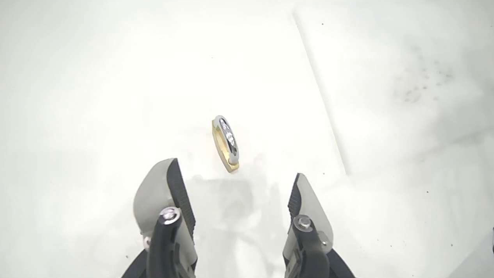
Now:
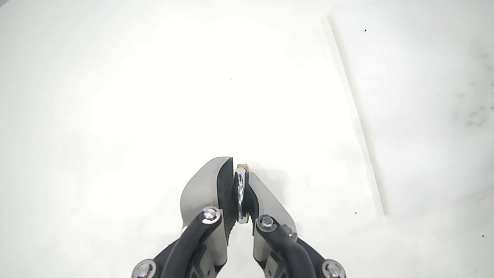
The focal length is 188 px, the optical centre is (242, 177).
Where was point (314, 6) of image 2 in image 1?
[282, 3]
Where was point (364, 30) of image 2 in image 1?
[322, 23]
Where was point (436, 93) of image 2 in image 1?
[380, 76]
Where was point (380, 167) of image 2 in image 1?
[341, 135]
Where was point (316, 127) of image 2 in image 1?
[288, 101]
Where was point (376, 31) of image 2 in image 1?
[332, 26]
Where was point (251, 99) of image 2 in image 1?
[232, 75]
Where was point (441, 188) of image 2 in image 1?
[389, 151]
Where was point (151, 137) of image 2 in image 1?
[138, 107]
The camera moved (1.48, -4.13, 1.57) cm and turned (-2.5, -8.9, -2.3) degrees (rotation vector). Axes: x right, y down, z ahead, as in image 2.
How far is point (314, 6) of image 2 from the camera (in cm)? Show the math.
In image 1: (282, 3)
Lens distortion: too large to triangulate
Depth by eye: about 16.4 cm
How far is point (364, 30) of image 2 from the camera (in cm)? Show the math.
In image 1: (322, 23)
Lens distortion: too large to triangulate
Depth by eye: about 16.3 cm
